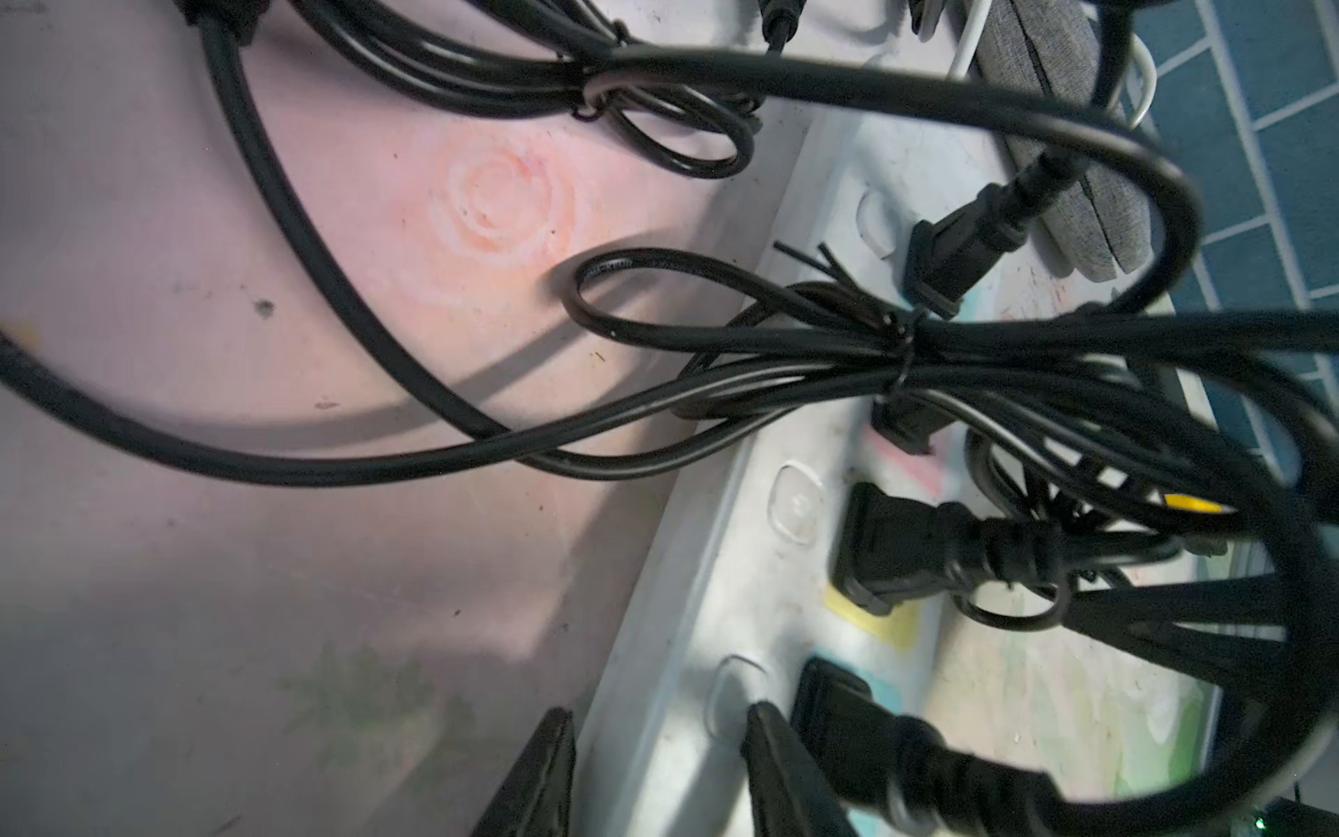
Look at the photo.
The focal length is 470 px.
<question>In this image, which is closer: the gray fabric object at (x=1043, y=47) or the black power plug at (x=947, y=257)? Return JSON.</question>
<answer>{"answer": "black power plug"}</answer>
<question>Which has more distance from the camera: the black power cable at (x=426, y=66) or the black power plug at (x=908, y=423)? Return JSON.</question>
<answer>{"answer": "black power plug"}</answer>
